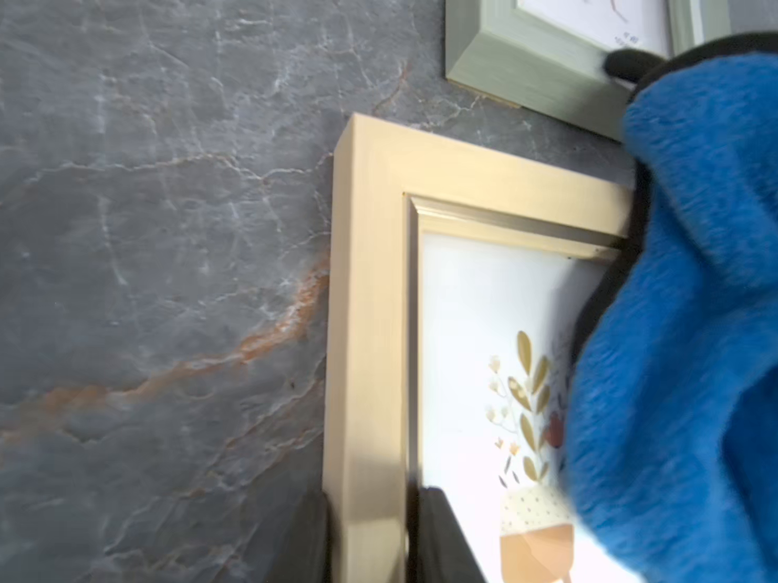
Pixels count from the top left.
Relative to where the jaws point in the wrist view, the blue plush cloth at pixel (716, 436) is 22 mm up.
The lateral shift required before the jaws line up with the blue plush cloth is 88 mm to the right.
